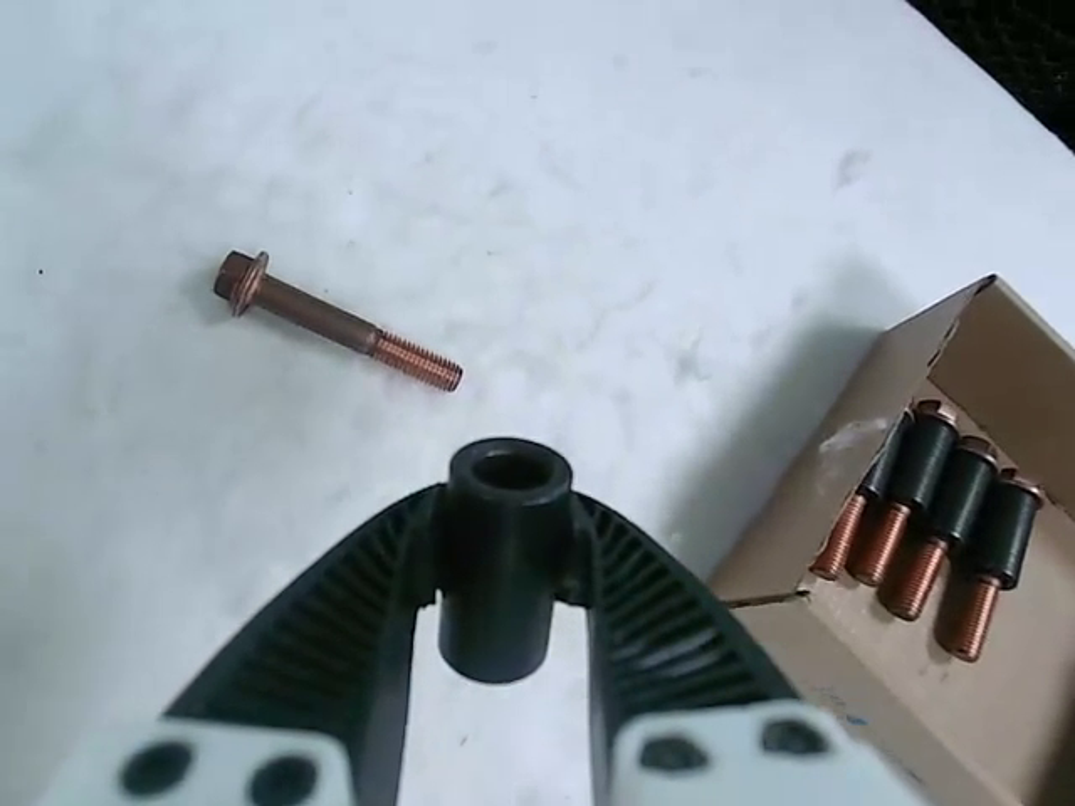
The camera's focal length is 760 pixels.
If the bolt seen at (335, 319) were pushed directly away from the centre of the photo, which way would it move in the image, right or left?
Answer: Left
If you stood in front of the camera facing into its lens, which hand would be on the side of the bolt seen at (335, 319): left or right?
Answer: Right
